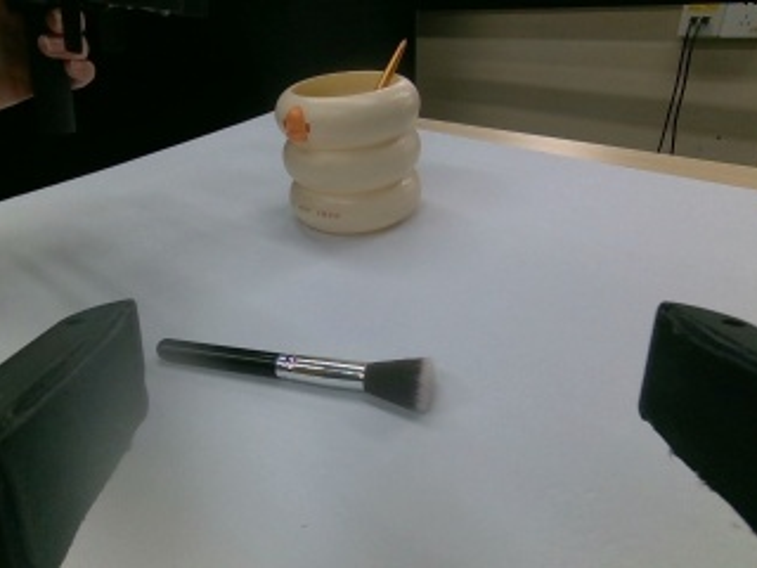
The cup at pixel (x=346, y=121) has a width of 96mm.
